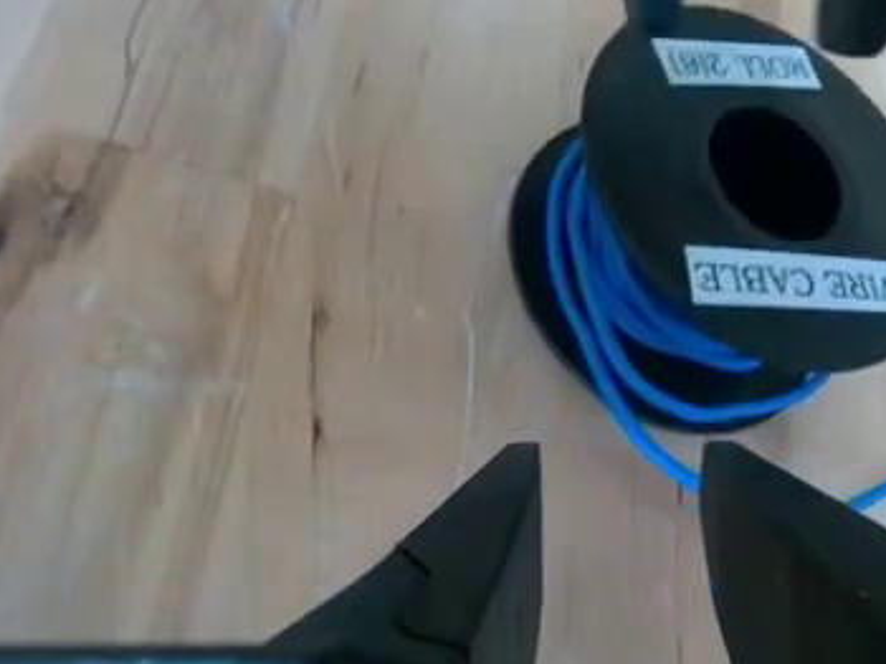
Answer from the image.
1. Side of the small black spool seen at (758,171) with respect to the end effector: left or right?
right
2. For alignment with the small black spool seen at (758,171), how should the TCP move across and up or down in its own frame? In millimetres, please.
26 right, 35 up
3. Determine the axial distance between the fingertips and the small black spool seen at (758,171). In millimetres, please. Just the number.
45
